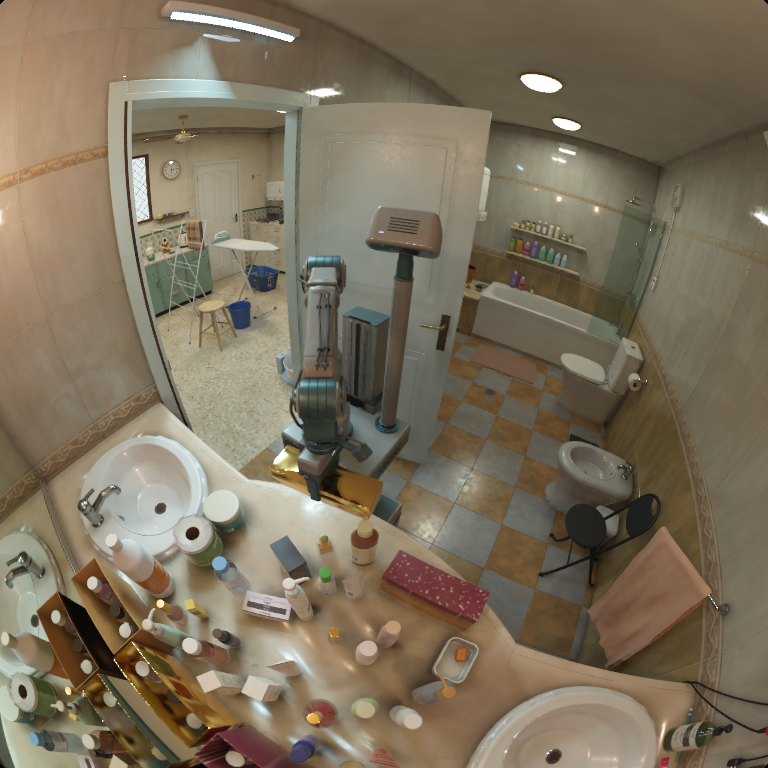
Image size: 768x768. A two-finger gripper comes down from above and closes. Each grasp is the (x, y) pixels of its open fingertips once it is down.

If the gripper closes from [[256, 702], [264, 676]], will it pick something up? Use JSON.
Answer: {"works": true}

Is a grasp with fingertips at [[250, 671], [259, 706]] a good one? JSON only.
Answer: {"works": true}

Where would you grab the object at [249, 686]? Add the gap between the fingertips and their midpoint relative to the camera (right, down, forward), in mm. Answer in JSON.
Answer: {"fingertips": [[251, 703], [267, 675]], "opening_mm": 74, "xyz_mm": [-237, 582, 393]}

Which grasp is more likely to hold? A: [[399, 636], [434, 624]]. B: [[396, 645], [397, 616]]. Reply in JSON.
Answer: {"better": "B", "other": "finger_hits_object"}

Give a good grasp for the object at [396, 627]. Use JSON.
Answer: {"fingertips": [[382, 621], [399, 641]]}

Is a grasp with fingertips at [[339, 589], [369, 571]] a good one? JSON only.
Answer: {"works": true}

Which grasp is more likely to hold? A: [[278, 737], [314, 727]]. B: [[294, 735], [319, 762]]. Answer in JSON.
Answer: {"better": "B", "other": "misses"}

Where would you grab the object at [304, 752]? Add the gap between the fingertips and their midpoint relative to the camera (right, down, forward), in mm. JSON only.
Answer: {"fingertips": [[291, 743], [315, 758]], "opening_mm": 50, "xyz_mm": [-140, 637, 289]}

